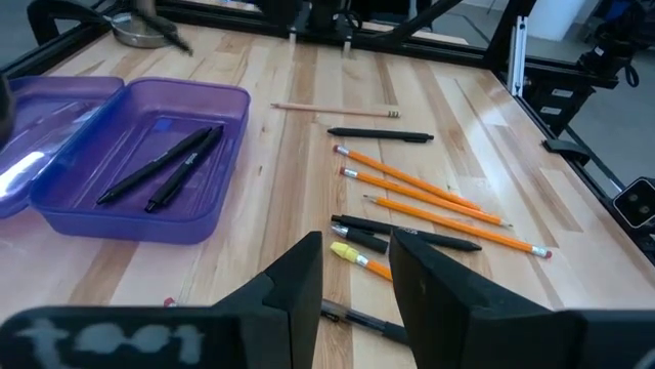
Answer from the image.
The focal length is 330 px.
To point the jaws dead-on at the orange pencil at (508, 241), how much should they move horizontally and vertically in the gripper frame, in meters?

Go 0.165 m to the right and 0.105 m down.

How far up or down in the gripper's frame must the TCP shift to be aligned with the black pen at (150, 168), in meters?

In the end effector's frame, the vertical correction needed to align with the black pen at (150, 168) is 0.035 m down.

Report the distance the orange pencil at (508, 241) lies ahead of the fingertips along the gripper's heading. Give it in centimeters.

It's 19.1 cm.

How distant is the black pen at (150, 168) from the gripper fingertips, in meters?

Close to 0.278 m.

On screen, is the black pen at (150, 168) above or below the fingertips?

The black pen at (150, 168) appears above the fingertips in the picture.

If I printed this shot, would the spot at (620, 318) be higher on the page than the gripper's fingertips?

No.

